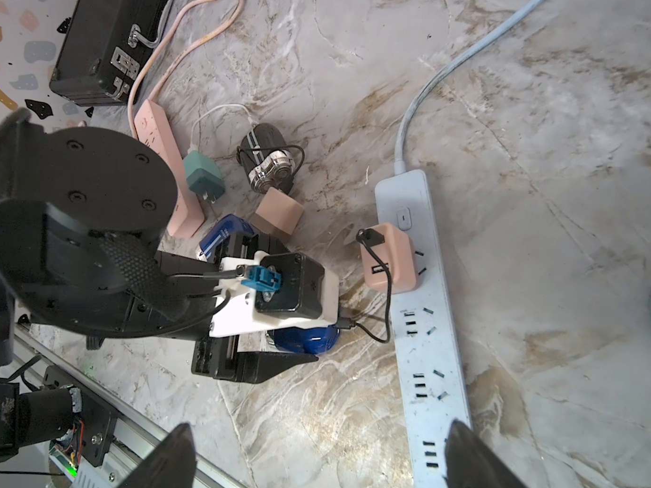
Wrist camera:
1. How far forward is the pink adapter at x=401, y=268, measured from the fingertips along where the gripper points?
approx. 12.6cm
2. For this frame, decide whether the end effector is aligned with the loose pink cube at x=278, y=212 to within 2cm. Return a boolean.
false
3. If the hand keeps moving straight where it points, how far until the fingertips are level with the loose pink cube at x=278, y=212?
approx. 24.7cm
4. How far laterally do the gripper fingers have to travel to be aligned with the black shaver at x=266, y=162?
left: 6.0cm
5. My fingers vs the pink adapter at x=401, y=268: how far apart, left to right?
right: 5.3cm
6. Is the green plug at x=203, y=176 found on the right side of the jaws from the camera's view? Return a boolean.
false
